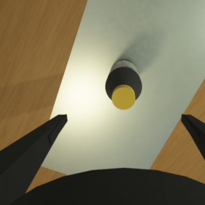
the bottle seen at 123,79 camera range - 240 mm.
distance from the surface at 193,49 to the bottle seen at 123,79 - 210 mm.
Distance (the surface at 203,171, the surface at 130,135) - 233 mm.
